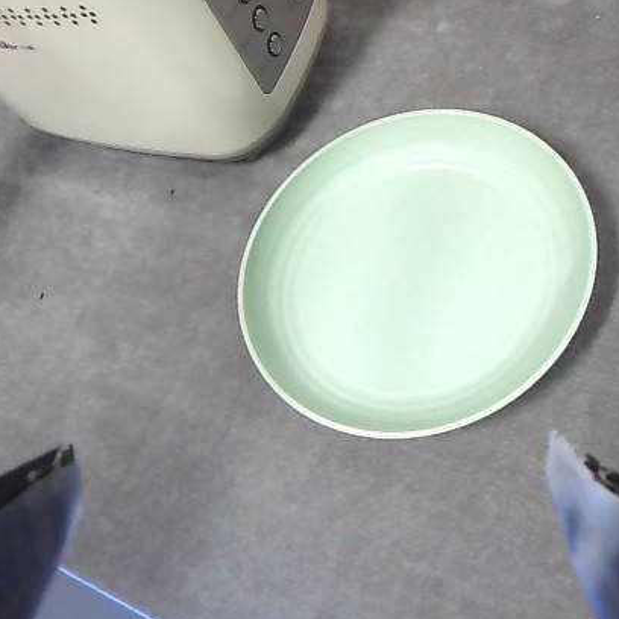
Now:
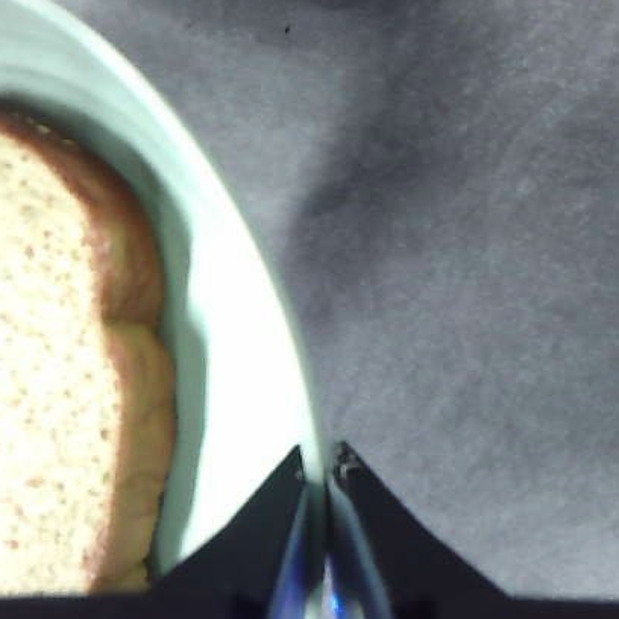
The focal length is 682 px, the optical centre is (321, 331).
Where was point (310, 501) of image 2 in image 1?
on the gripper
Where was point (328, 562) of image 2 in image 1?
on the gripper
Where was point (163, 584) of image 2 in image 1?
on the gripper
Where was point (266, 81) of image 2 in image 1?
[156, 224]
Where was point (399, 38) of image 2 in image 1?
[250, 193]
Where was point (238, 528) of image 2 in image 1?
on the gripper
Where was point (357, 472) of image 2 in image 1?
on the gripper
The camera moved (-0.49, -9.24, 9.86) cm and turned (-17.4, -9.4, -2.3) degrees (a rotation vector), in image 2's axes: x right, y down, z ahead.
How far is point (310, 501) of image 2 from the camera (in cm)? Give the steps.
Match in image 1: it moves with the camera, so can't triangulate
Depth by eye ≈ 11.5 cm
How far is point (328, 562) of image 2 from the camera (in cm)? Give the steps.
Match in image 1: it moves with the camera, so can't triangulate
Depth by eye ≈ 11.8 cm
